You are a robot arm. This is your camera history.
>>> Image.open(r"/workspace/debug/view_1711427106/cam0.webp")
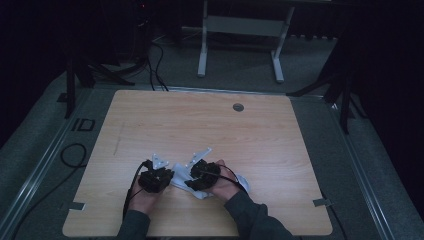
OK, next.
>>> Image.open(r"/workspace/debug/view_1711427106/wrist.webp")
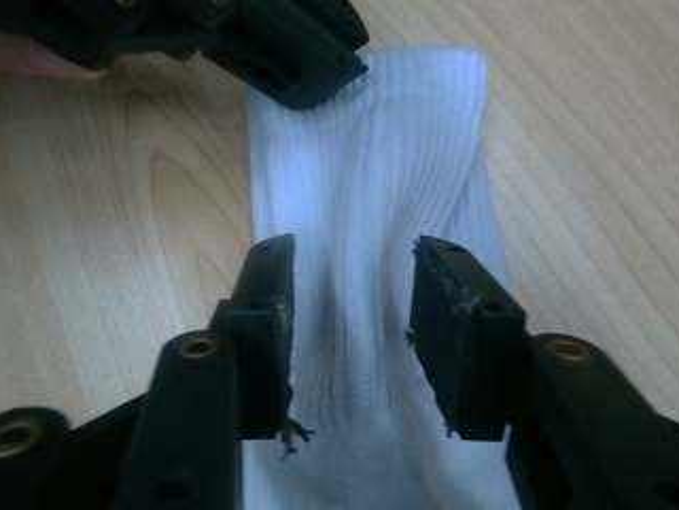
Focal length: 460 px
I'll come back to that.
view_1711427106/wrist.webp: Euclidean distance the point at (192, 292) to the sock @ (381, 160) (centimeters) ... 6.9
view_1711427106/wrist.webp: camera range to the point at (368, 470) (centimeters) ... 9.0
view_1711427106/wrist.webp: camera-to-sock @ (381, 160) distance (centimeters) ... 10.5
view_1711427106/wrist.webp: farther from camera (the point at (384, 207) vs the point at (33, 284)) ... point at (33, 284)
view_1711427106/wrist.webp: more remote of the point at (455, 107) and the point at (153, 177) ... point at (153, 177)
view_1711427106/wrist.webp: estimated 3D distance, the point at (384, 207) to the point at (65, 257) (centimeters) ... 10.2
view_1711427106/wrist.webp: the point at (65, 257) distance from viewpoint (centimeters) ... 13.7
